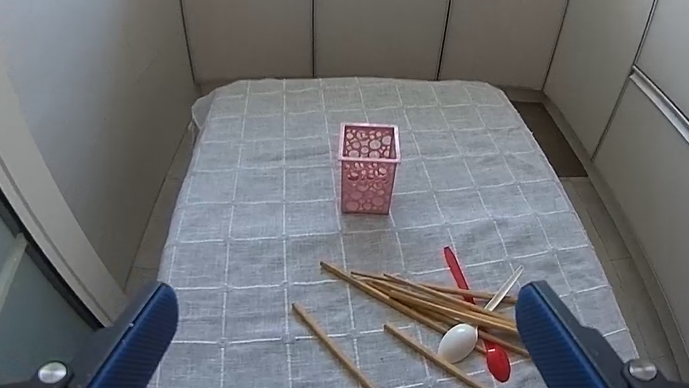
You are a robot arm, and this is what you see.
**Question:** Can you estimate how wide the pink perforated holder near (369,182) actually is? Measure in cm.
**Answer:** roughly 6.6 cm

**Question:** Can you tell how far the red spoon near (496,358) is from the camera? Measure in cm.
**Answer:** roughly 38.8 cm

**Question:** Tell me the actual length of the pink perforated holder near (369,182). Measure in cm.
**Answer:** roughly 11.7 cm

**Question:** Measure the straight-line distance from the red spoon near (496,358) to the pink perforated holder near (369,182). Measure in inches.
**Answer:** roughly 10.3 in

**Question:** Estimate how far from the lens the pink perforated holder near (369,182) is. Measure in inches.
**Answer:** roughly 19.9 in

